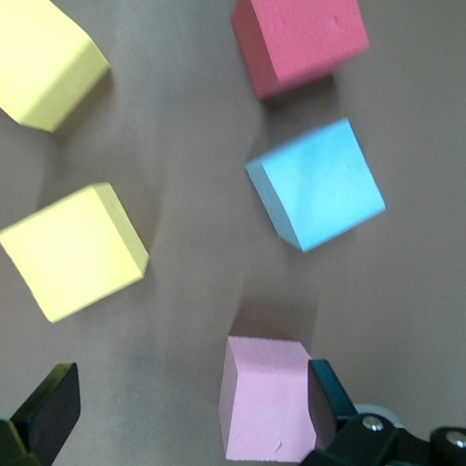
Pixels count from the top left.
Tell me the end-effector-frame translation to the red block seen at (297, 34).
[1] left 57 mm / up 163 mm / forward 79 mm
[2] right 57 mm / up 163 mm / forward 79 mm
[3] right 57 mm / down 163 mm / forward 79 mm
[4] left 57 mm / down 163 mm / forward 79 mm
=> [2] right 57 mm / up 163 mm / forward 79 mm
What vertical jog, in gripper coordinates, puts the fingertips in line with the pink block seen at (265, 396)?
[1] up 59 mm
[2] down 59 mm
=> [2] down 59 mm
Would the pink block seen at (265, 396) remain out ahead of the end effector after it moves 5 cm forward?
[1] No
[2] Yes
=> [2] Yes
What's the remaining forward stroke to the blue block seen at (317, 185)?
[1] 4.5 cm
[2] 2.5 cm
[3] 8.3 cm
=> [3] 8.3 cm
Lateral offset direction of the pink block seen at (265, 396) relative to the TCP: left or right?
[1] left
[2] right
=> [2] right
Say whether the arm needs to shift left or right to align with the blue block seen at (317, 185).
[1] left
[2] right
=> [2] right
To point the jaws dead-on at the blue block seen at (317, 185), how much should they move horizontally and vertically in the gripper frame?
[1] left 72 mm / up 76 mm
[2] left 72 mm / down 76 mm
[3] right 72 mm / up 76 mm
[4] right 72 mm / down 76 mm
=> [3] right 72 mm / up 76 mm
